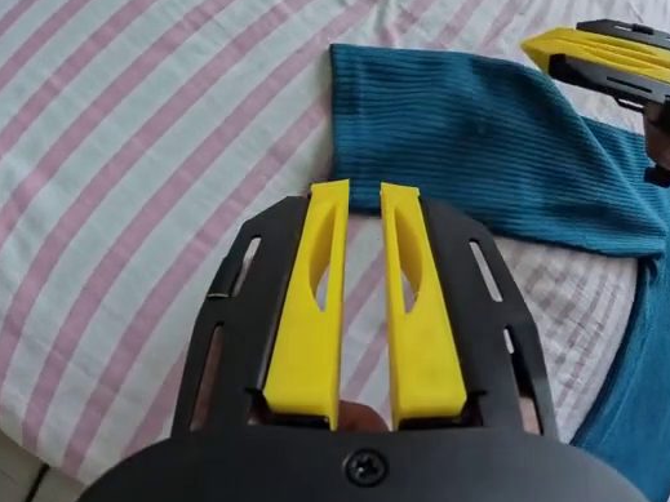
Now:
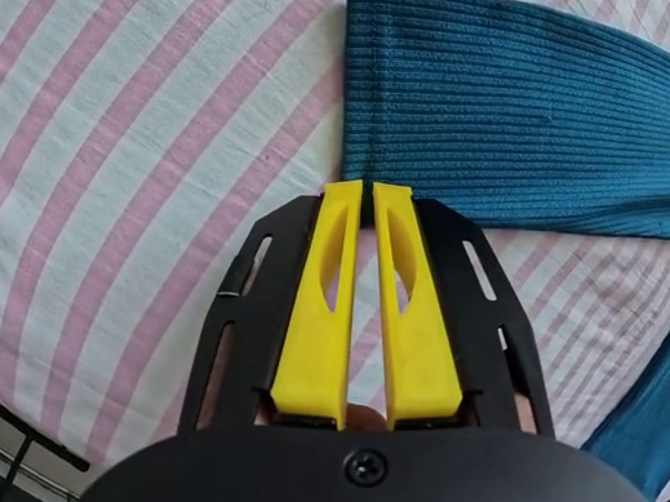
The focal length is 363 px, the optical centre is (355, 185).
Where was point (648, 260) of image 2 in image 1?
[580, 272]
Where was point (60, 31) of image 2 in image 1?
[109, 65]
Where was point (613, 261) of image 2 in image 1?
[545, 271]
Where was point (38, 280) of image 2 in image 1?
[56, 261]
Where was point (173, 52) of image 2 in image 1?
[194, 91]
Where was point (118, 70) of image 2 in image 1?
[152, 99]
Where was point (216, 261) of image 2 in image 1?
[213, 253]
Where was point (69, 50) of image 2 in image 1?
[115, 80]
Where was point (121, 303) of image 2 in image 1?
[130, 285]
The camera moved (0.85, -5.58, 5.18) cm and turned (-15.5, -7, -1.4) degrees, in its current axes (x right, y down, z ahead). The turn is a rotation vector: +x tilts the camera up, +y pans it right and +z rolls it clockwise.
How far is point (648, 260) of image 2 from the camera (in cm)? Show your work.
Same point in image 1: (580, 272)
Lens distortion: too large to triangulate
Depth by eye ~ 25.8 cm
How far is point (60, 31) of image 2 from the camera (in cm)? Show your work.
Same point in image 1: (109, 65)
Lens distortion: too large to triangulate
Depth by eye ~ 12.4 cm
